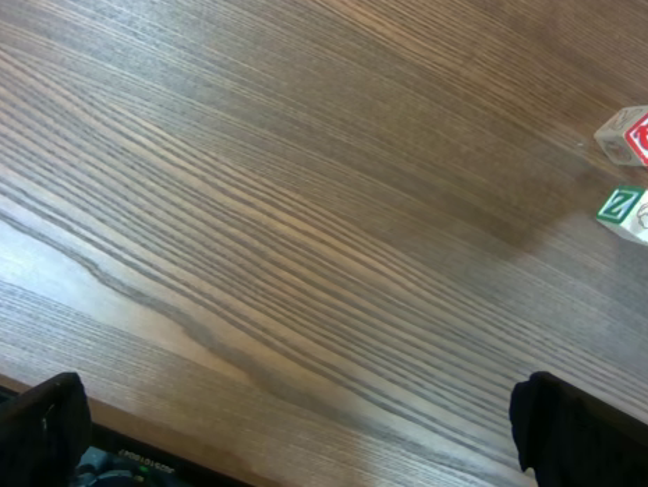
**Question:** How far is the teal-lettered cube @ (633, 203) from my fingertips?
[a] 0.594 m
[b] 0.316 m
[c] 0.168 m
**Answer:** b

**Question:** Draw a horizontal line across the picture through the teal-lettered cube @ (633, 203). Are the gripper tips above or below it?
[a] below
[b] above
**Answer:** a

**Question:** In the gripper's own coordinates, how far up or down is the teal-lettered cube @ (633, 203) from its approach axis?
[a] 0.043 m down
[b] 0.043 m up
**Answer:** a

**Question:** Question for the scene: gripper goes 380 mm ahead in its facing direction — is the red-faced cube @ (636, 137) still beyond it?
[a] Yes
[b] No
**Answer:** b

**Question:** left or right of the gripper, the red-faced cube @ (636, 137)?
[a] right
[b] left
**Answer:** a

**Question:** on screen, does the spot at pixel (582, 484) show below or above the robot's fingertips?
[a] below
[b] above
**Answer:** a

